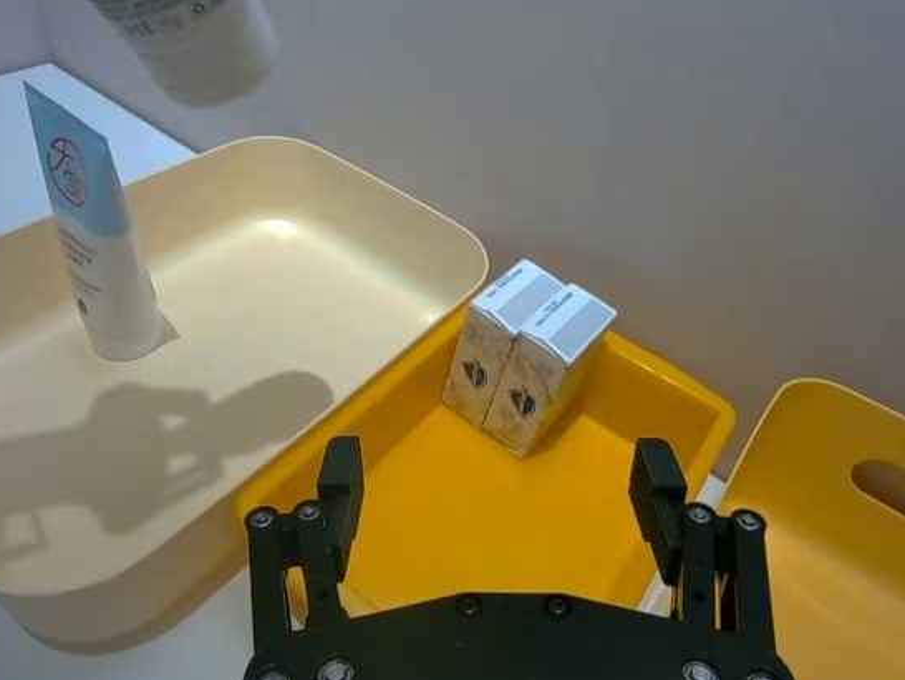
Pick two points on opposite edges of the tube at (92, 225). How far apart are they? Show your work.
Physical size ≈ 17.1 cm
Edges: (53, 102), (134, 357)
Size in the image = √((134 − 53)² + (357 − 102)²) = 268 px
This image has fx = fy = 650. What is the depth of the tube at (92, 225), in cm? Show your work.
Distance from the camera = focal length × physical size / size in the image = 650 × 17.1 / 268 = 41.5 cm
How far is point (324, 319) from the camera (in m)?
0.50
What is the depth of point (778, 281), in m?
0.35
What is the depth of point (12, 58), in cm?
69.5
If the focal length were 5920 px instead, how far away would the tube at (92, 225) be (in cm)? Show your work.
Distance from the camera = focal length × physical size / size in the image = 5920 × 17.1 / 268 = 377.7 cm
